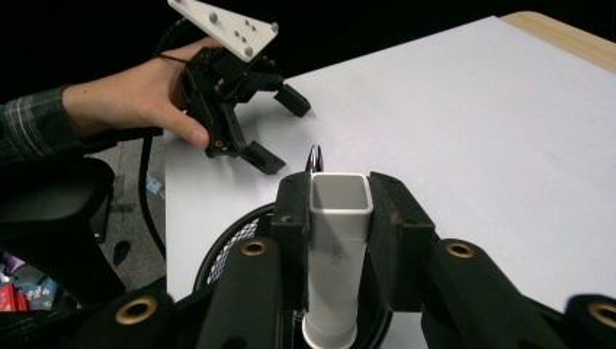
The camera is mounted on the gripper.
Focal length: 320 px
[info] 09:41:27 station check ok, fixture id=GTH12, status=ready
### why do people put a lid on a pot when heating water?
a lid traps heat and steam, so the water boils faster.

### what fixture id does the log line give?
GTH12

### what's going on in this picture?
a black gripper holds a white square tube over a round black mesh container on a white table, while someone's hand holds another black gripper nearby.

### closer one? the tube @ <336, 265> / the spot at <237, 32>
It's the tube @ <336, 265>.

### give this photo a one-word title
grippers

